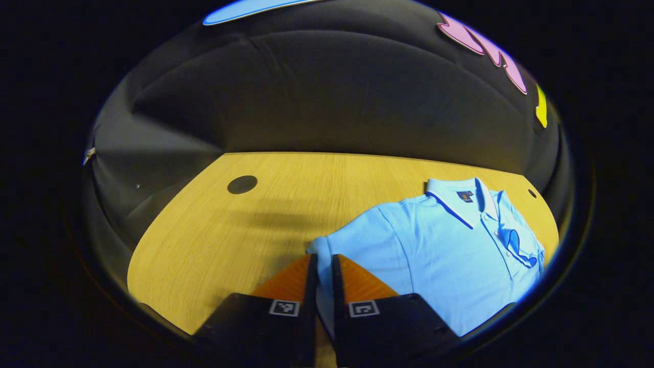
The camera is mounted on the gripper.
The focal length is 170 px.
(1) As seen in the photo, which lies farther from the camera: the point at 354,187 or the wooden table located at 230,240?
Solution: the point at 354,187
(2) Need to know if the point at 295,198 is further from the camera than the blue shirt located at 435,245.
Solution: yes
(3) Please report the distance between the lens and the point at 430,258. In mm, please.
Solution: 130 millimetres
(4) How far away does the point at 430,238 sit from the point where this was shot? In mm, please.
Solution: 150 millimetres
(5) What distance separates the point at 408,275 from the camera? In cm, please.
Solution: 12 centimetres
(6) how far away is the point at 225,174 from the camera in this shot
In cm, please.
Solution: 26 centimetres
